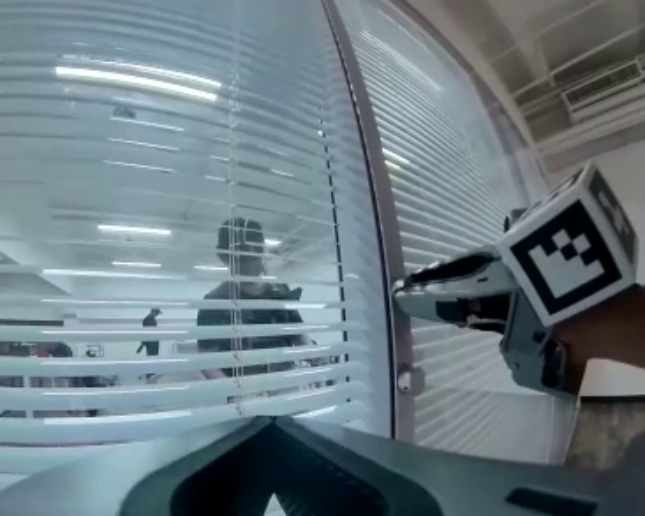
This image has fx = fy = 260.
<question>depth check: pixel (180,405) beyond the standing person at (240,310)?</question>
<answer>no</answer>
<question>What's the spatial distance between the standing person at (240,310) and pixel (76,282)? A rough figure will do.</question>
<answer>12 centimetres</answer>
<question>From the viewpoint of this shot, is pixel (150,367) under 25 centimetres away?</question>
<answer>yes</answer>
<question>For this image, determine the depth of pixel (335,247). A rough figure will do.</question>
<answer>26 centimetres</answer>
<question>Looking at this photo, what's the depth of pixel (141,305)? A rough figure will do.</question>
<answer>15 centimetres</answer>
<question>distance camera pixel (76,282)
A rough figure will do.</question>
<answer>12 centimetres</answer>
